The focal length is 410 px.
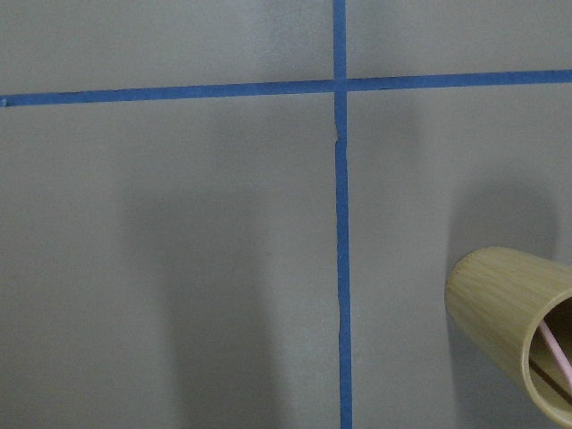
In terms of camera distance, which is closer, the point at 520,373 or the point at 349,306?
the point at 520,373

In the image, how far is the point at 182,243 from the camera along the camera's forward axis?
352 millimetres

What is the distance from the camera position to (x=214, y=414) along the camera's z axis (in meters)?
0.358

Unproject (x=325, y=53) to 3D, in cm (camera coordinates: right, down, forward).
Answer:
(3.2, -13.1, 33.7)

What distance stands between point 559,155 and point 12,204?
0.460m

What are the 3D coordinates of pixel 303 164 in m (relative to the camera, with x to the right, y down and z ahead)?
(0.014, -0.041, 0.343)

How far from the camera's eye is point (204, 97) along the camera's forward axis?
1.130 feet

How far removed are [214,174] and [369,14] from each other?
0.182 meters

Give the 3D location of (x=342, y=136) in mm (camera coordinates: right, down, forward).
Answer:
(46, -63, 340)

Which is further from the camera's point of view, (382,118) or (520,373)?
(382,118)

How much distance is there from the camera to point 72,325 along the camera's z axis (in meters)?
0.361

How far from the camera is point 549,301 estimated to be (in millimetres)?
213

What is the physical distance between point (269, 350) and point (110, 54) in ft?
0.932

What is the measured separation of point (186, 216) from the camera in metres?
0.351

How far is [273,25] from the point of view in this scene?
33.9cm

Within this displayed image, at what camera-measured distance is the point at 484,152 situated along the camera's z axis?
0.334 metres

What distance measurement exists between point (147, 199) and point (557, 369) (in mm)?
320

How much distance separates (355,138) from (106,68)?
0.217 meters

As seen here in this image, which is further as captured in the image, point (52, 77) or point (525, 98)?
point (52, 77)

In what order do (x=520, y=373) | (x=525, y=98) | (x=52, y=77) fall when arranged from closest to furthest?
1. (x=520, y=373)
2. (x=525, y=98)
3. (x=52, y=77)

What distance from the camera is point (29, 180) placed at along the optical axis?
357mm

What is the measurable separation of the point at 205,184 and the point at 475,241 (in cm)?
22.9

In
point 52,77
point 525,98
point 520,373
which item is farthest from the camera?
point 52,77
